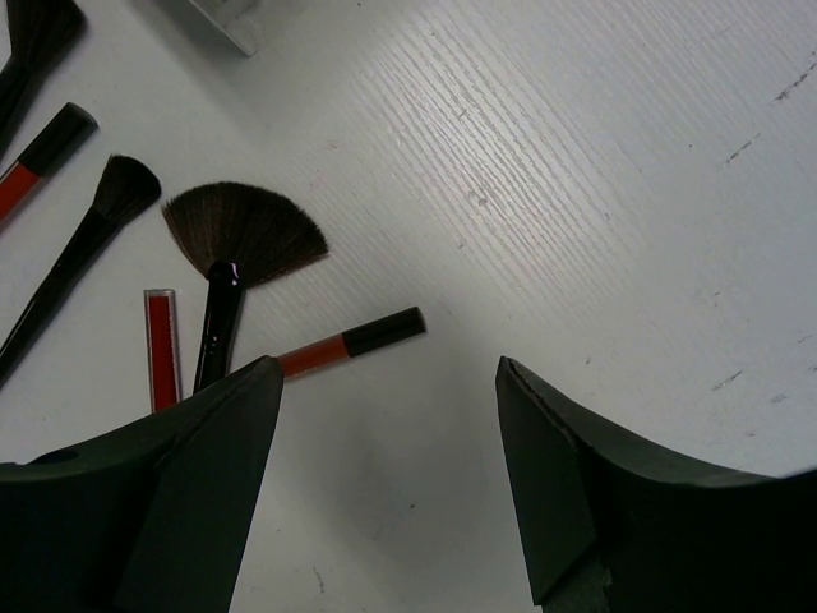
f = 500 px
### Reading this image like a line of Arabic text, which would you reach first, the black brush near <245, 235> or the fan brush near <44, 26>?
the black brush

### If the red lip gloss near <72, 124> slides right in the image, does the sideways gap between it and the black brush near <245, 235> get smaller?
yes

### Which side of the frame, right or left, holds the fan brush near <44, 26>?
left

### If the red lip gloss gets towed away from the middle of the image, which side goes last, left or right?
right

